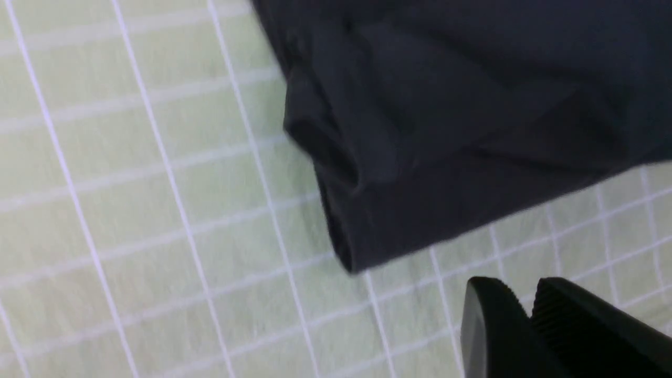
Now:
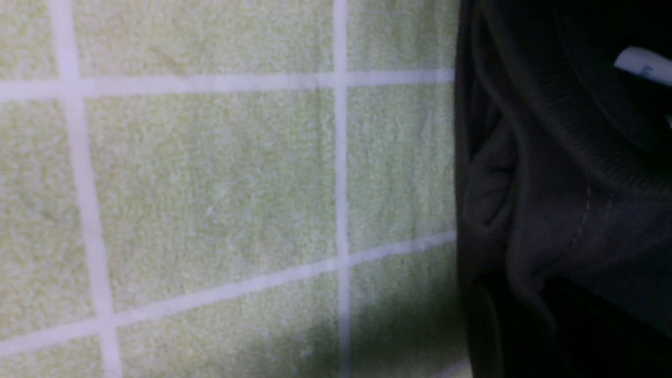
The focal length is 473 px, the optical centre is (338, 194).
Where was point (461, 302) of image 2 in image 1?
on the gripper
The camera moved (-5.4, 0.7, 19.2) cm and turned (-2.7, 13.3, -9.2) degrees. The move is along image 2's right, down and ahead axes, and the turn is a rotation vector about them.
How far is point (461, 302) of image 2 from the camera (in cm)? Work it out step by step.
In image 1: it moves with the camera, so can't triangulate
Depth ~ 10.1 cm
